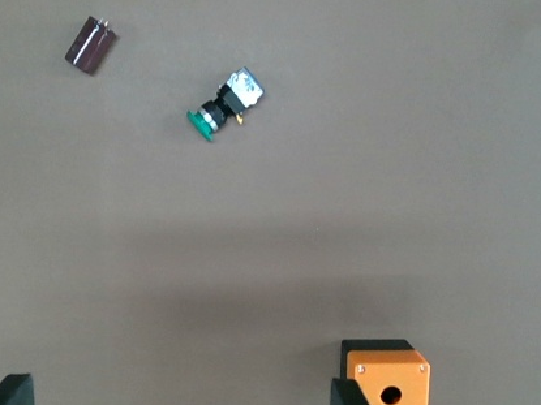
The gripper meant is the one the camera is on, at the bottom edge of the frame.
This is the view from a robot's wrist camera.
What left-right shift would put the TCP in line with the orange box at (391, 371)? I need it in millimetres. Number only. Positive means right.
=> 190
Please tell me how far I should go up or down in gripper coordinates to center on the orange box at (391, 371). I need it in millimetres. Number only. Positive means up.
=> -150
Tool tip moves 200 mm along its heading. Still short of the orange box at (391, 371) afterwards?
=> Yes.
